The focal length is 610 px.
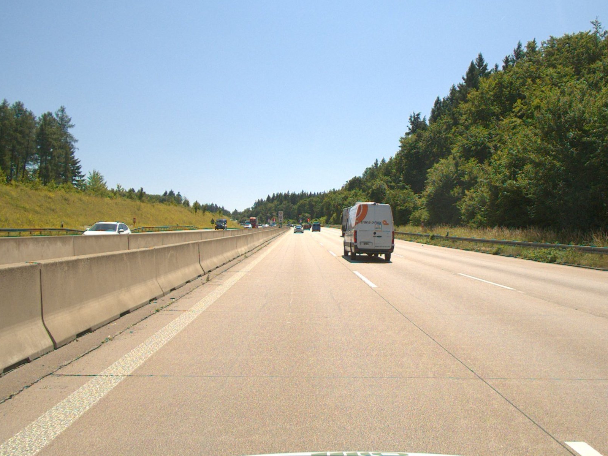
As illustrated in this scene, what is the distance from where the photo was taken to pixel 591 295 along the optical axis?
15.3 meters

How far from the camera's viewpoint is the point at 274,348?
817 cm

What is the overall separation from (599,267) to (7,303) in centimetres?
2474

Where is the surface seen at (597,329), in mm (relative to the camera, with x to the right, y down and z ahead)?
(4861, 1599, 9994)

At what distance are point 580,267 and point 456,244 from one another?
77.9 feet

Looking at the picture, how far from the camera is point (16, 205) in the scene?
224 feet

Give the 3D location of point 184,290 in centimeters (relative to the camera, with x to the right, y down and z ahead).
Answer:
(-296, 149, 1530)

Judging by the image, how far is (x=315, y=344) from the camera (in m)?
8.46

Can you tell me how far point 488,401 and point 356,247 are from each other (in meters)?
22.2

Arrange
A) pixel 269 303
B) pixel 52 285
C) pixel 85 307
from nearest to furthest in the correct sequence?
1. pixel 52 285
2. pixel 85 307
3. pixel 269 303

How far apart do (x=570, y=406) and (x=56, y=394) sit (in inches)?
188

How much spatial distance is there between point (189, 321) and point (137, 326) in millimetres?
958

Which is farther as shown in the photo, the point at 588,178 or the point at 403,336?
the point at 588,178

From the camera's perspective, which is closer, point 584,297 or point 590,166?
point 584,297

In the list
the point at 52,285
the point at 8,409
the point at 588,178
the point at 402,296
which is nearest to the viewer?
the point at 8,409

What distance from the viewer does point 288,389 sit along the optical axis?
6057 mm

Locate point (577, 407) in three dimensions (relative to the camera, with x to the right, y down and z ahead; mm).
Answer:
(2444, 1527, 5411)

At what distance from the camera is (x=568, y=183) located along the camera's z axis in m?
39.1

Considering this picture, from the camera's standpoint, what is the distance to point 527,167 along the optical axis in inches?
1620

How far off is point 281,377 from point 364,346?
2.03 m

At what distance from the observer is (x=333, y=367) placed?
7049 millimetres

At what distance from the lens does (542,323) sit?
34.6 ft

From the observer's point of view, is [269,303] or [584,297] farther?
[584,297]
